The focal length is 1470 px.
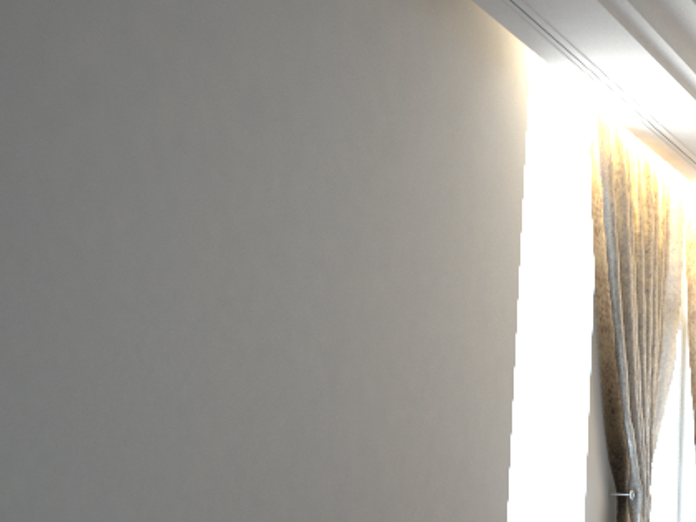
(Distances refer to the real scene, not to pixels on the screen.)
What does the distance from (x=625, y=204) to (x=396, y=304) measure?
345cm

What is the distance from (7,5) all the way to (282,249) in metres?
1.96

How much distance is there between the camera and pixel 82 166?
5649 millimetres

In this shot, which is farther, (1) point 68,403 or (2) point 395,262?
(2) point 395,262

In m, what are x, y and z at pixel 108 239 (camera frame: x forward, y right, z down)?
(5.77, -0.91, -0.08)

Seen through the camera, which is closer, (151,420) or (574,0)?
(151,420)

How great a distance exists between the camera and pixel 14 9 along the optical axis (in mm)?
5356

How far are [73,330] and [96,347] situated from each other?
146 millimetres

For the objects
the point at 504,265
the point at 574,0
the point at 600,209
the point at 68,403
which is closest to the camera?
the point at 68,403

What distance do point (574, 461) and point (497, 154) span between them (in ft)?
8.31

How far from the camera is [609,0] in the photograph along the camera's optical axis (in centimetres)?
819

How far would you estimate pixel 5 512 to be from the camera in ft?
17.2

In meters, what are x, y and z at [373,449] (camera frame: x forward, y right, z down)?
(7.57, 0.13, 0.97)

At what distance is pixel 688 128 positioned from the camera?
411 inches

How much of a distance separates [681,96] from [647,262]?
1.82m

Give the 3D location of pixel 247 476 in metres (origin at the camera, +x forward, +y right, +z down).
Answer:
(6.55, -0.44, 0.95)

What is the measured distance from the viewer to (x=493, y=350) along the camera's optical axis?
892 cm

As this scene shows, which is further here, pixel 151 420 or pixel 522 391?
pixel 522 391

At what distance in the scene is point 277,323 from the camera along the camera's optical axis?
22.3ft

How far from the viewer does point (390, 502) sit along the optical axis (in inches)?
303

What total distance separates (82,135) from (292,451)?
1.98 m

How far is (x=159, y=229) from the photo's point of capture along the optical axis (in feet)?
19.9

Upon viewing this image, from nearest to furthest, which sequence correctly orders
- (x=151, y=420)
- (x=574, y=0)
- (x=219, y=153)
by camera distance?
(x=151, y=420) < (x=219, y=153) < (x=574, y=0)
